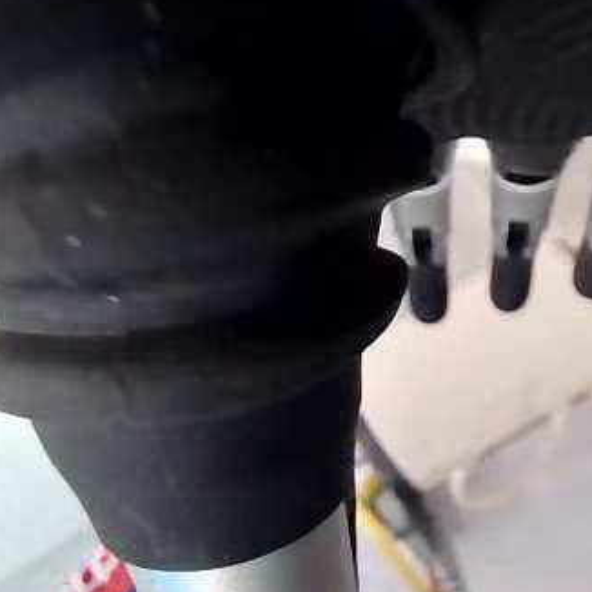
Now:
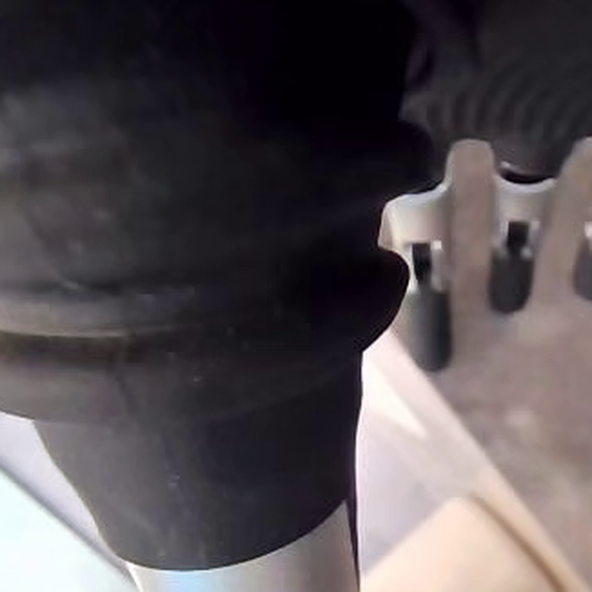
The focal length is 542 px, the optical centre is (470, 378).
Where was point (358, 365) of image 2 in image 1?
on the gripper
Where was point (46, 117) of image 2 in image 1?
on the gripper
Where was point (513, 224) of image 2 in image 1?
on the gripper
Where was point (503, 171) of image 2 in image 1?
on the gripper
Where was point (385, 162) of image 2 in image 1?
on the gripper
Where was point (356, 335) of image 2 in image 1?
on the gripper
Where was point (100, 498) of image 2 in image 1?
on the gripper
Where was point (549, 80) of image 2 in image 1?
on the gripper
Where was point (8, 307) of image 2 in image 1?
on the gripper
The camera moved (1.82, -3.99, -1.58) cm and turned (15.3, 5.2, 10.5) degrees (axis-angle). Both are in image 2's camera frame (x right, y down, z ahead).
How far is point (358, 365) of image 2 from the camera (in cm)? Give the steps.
Match in image 1: it moves with the camera, so can't triangulate
Depth ≈ 7.0 cm
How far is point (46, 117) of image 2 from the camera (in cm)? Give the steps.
Match in image 1: it moves with the camera, so can't triangulate
Depth ≈ 3.9 cm
